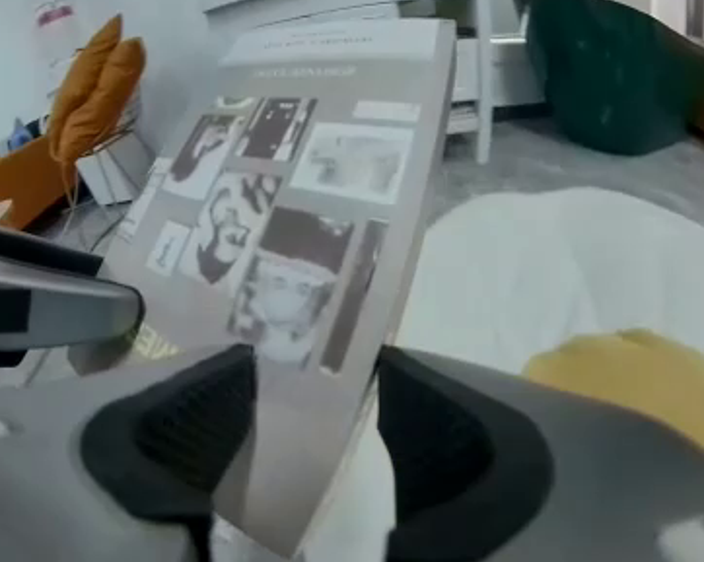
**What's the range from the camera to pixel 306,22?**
65.3 cm

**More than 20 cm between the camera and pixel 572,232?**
Yes

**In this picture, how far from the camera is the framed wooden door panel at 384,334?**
Not in frame

